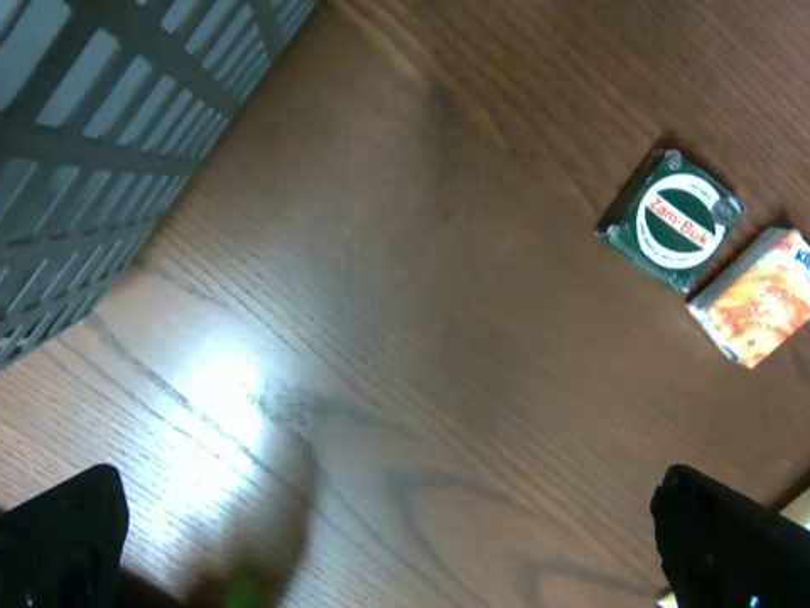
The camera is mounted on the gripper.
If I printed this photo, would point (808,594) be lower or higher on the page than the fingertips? lower
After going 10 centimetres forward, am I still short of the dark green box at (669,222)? yes
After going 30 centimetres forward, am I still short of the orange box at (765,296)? no
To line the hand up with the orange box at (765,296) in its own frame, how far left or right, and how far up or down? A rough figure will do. right by 9 inches; down by 3 inches
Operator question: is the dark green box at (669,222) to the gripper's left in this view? no
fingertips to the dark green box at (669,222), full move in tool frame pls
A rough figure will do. right by 7 inches; down by 1 inch; forward by 10 inches
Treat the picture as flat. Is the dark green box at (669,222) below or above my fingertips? above
